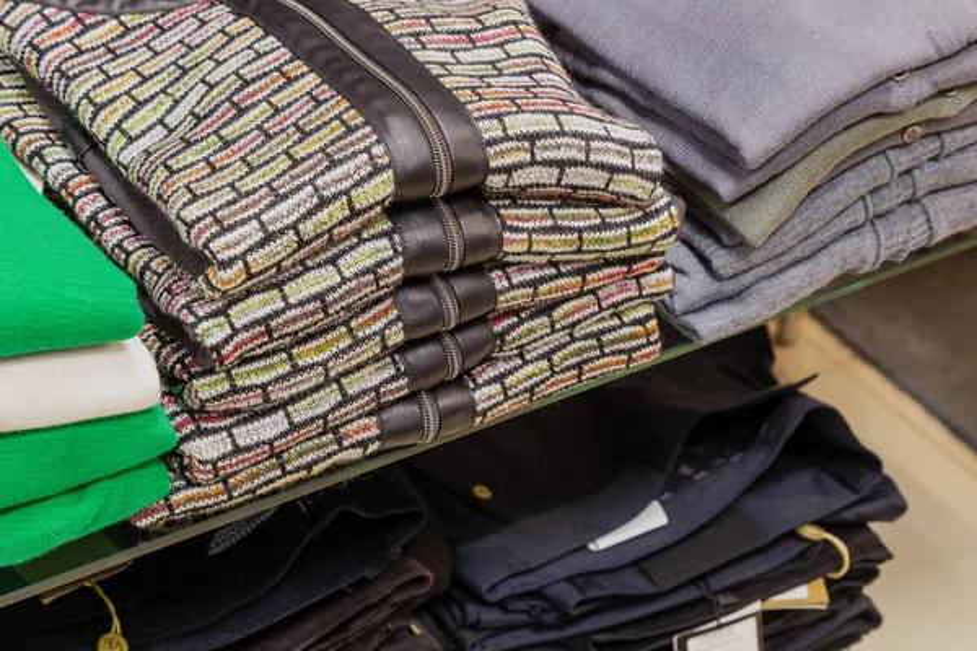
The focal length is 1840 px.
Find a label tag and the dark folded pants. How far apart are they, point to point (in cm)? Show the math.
Label tag: pixel (632, 528), depth ≈ 134.1 cm
Dark folded pants: pixel (687, 500), depth ≈ 136.8 cm
Gap across the image ≈ 4.7 cm
Depth gap = 136.8 − 134.1 = 2.7 cm
Distance = √(gap across the image² + depth gap²) = √(4.7² + 2.7²) = 5.4 cm
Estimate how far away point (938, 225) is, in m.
1.268
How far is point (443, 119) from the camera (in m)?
1.007
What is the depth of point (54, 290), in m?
0.947
